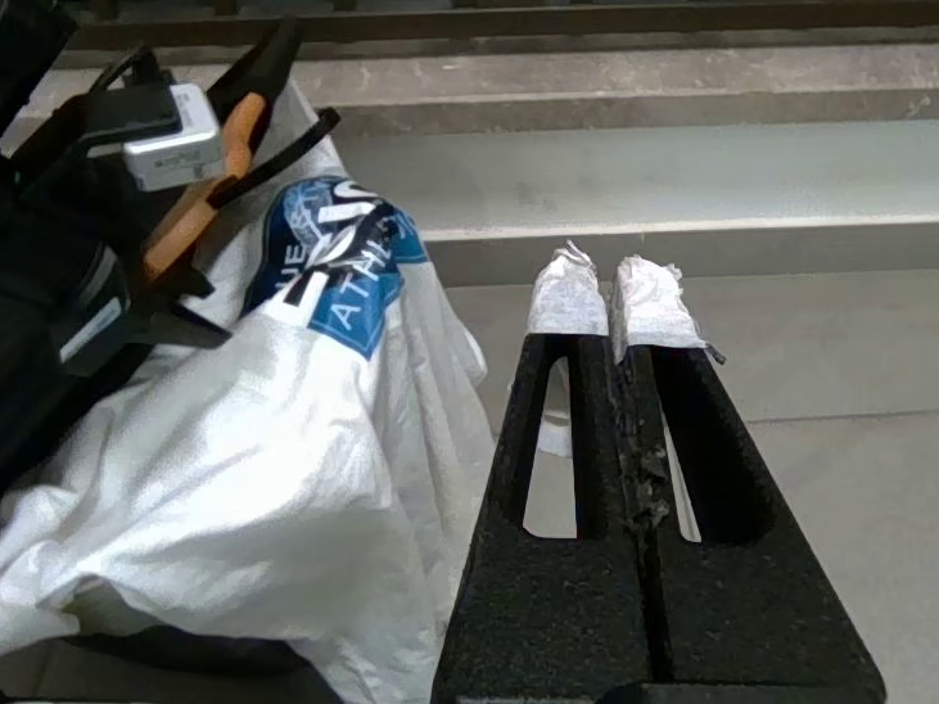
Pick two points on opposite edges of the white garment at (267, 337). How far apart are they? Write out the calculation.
Real size ≈ 31.4 cm
Endpoints: (199, 634), (311, 153)
Size in the image = √((311 - 199)² + (634 - 153)²) = 494 px
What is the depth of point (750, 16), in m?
0.875
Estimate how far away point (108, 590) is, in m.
0.426
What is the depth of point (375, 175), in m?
0.931
